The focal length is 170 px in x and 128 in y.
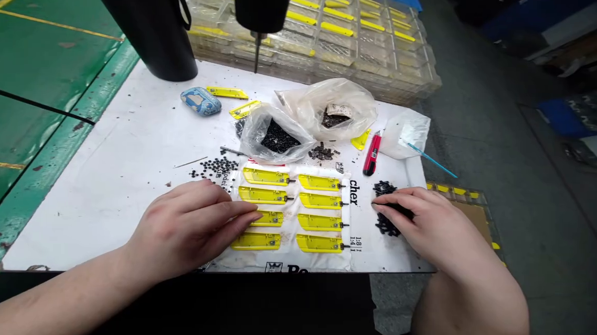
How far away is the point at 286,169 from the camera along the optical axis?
0.927 ft

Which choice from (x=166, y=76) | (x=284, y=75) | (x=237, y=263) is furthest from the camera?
(x=284, y=75)

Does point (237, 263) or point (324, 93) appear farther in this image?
point (324, 93)

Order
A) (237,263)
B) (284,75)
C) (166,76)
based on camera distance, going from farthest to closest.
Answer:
1. (284,75)
2. (166,76)
3. (237,263)

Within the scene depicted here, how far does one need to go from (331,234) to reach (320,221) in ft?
0.11

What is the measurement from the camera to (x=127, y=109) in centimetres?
22.5

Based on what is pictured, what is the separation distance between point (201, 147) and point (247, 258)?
227 millimetres

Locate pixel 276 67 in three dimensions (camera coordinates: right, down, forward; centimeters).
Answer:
(-4.7, -28.6, 34.2)

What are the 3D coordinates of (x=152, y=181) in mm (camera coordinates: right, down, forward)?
(-209, 28, 211)

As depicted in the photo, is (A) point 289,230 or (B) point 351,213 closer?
(A) point 289,230

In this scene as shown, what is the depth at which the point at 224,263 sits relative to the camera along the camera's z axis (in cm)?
21.4

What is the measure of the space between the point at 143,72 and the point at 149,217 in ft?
1.11

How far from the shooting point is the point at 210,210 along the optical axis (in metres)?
0.15

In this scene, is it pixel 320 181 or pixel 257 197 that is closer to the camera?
pixel 257 197

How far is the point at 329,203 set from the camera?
11.55 inches

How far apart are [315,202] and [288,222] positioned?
0.06 metres

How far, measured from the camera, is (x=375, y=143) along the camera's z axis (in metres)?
0.37

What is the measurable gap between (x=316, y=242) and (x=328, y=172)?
152 mm

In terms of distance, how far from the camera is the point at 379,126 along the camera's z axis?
1.315ft

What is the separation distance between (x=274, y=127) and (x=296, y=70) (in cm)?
19.9

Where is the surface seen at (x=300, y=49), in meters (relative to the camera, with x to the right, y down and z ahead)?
(0.003, -0.291, 0.298)

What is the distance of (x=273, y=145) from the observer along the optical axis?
0.934 ft

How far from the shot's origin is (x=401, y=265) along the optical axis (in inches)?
12.19
